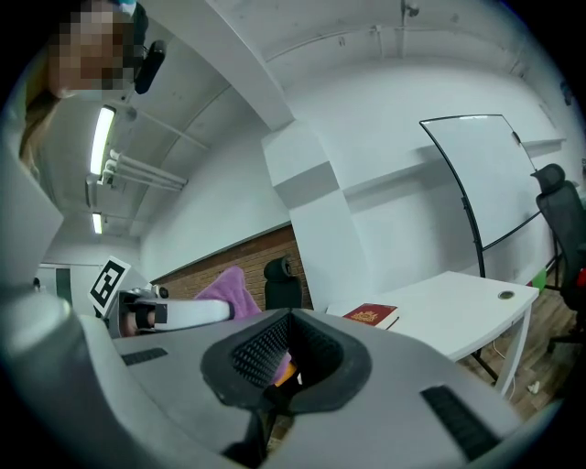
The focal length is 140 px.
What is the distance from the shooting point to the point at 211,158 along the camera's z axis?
1.630m

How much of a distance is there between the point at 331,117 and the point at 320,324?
145.5cm

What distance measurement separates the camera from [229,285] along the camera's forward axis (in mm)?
149

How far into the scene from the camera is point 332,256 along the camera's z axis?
2.810 ft

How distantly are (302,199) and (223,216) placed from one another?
912mm

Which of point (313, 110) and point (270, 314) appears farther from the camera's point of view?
point (313, 110)

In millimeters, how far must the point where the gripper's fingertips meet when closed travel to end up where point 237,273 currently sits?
95

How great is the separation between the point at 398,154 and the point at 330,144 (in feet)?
1.698

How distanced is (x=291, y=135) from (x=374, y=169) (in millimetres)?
647

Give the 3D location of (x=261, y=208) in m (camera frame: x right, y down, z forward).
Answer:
(-0.281, -0.265, 1.184)

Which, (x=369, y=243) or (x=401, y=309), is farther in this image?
(x=369, y=243)

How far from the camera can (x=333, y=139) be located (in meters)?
0.939

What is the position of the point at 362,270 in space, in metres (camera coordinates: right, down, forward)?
(0.418, 0.196, 0.777)

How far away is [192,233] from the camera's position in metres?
1.610

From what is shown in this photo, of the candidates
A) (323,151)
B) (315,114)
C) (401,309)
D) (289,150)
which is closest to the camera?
(401,309)

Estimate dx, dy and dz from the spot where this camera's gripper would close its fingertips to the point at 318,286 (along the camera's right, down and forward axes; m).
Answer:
(0.172, 0.263, 0.771)

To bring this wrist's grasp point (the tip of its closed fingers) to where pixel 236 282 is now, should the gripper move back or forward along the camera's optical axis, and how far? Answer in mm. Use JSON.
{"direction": "forward", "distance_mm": 52}

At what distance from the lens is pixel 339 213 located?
0.862m

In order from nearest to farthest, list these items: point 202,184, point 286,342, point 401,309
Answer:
point 286,342 < point 401,309 < point 202,184

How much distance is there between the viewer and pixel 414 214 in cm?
80.8

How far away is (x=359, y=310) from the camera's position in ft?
1.636

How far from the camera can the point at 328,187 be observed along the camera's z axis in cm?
87.5

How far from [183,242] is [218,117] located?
5.917 ft

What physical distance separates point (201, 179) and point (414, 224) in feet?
8.015

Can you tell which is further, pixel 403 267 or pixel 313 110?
pixel 313 110

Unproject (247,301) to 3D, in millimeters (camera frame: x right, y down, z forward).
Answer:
(-55, 76, 154)

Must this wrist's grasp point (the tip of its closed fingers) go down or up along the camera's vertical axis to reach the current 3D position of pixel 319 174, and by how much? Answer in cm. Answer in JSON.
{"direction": "up", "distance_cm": 45.9}
